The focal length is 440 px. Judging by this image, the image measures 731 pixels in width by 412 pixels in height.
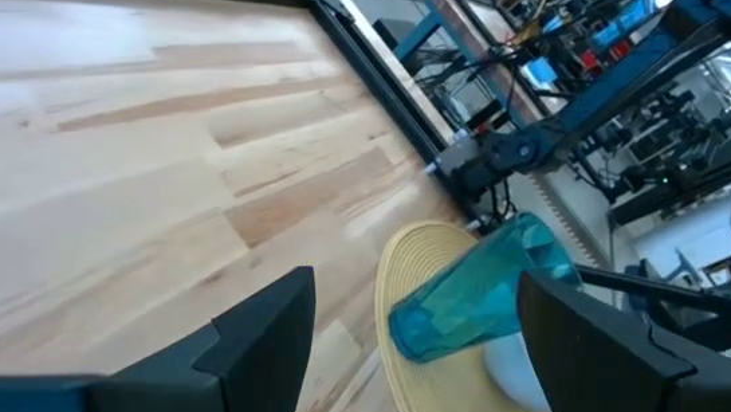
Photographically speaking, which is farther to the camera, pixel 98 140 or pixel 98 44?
pixel 98 44

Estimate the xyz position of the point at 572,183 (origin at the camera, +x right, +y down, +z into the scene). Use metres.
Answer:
(1.579, -0.174, 3.241)

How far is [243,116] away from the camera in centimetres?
44.7

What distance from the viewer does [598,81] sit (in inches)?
21.10

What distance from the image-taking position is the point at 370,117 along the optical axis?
0.634 m

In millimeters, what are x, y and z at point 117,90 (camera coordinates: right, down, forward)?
(-201, -93, 361)

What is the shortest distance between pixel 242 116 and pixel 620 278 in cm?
55.2

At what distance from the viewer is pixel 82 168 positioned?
1.002ft

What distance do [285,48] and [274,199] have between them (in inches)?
10.27

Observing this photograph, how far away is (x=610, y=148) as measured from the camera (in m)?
1.856

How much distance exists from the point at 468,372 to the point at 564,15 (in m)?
1.482

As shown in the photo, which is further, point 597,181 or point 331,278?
point 597,181

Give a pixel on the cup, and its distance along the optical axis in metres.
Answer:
(470, 299), 0.352 metres

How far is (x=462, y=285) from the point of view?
0.360 metres

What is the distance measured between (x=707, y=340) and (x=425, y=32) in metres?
1.375

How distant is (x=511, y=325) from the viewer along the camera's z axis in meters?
0.341

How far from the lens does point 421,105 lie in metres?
0.761

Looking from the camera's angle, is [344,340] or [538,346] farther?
[344,340]
